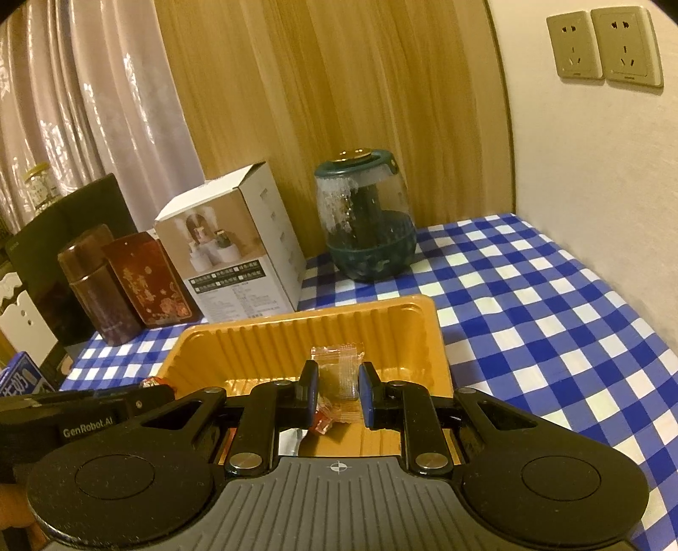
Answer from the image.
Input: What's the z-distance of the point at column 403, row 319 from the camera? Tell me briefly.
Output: The camera is 11.1 inches from the point at column 403, row 319.
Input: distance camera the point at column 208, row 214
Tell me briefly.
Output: Maybe 13.3 inches.
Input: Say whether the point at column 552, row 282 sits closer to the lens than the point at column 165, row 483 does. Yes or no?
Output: no
